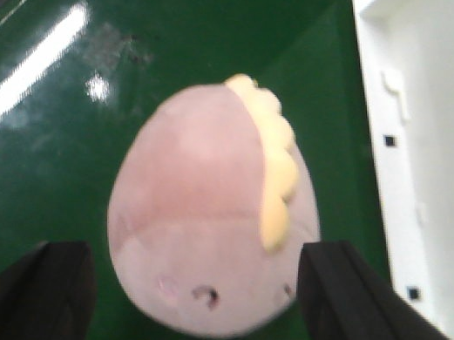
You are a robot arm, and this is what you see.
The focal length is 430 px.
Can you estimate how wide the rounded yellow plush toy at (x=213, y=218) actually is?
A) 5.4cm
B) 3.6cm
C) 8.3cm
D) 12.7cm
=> C)
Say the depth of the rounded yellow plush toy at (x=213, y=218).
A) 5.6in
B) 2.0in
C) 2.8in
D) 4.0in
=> A)
